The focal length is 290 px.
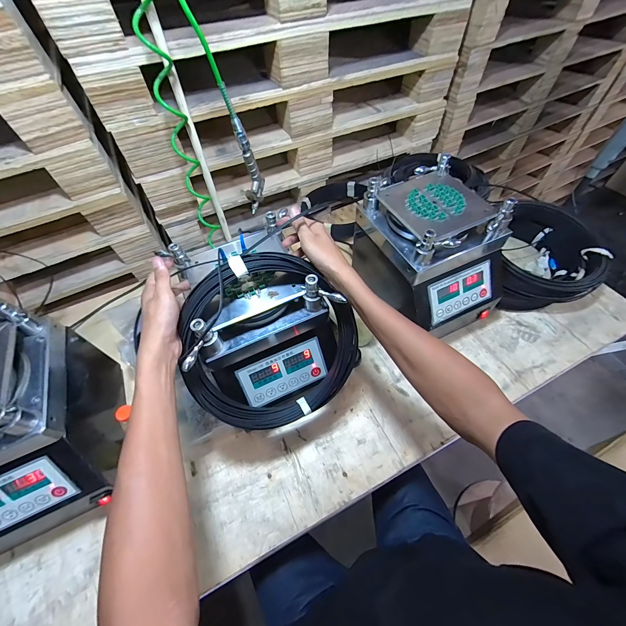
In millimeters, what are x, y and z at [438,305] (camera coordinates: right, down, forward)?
(255, -14, 592)

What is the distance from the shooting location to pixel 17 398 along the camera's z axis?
1.384 feet

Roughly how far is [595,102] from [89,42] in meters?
1.93

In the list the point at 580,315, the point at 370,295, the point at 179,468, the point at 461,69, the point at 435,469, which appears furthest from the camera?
the point at 435,469

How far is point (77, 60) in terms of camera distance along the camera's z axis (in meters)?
0.57

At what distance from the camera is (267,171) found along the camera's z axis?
1039 mm

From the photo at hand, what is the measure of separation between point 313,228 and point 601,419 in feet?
5.42

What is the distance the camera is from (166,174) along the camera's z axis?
0.78 metres

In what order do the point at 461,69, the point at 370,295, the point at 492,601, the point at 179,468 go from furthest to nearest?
the point at 461,69
the point at 370,295
the point at 179,468
the point at 492,601

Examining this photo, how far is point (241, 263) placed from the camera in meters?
0.43

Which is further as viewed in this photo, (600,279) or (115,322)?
(600,279)

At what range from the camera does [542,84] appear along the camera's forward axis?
3.685ft

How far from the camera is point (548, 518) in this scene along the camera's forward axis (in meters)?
0.24

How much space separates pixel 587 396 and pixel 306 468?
1546mm

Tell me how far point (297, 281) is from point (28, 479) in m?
0.50

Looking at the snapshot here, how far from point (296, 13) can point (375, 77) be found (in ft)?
0.95

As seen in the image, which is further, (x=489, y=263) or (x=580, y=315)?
(x=580, y=315)

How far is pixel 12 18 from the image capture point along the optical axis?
0.51 m

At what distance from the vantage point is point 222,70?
0.92m

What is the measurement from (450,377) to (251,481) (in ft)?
1.39

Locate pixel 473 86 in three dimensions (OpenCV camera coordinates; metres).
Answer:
(0.554, -0.780, 1.002)

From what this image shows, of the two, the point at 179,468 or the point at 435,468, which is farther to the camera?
the point at 435,468

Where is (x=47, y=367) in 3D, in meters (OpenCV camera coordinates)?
(-0.422, 0.086, 0.461)
